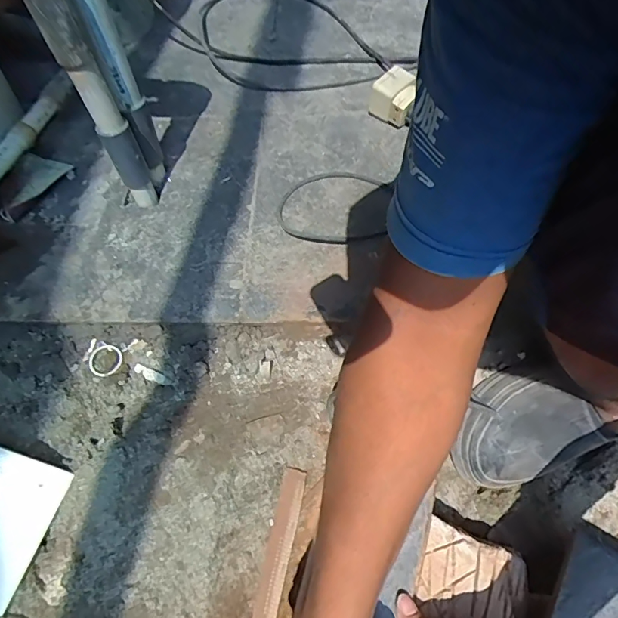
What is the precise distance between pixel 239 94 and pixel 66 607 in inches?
30.35

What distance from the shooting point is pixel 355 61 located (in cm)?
81.5

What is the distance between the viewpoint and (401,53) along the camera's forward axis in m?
0.827

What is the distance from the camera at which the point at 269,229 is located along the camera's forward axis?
0.623 m

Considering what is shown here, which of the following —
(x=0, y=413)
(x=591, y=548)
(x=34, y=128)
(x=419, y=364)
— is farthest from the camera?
(x=34, y=128)

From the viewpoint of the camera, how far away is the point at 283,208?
0.639 meters

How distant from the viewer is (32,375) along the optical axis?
581mm

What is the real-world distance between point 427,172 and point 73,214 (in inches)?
23.79

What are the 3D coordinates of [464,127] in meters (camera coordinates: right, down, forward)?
(0.072, -0.084, 0.205)

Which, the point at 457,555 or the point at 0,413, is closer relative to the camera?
the point at 457,555

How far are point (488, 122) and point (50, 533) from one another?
0.551 meters

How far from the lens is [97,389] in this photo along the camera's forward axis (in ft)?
1.880

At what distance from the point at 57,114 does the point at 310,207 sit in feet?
1.536

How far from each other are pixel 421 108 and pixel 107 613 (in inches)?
20.82

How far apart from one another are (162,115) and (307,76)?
10.37 inches

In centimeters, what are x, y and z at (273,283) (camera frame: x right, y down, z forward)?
(-4.7, -3.3, 57.6)

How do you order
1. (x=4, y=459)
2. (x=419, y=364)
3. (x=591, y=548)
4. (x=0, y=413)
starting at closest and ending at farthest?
1. (x=419, y=364)
2. (x=591, y=548)
3. (x=4, y=459)
4. (x=0, y=413)

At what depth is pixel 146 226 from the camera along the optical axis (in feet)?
2.090

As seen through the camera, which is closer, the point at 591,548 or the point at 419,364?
the point at 419,364

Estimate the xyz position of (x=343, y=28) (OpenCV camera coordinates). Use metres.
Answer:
(0.067, -0.547, 0.867)

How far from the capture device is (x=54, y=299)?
588 mm

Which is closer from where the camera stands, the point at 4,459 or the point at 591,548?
the point at 591,548

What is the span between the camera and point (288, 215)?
0.633 meters
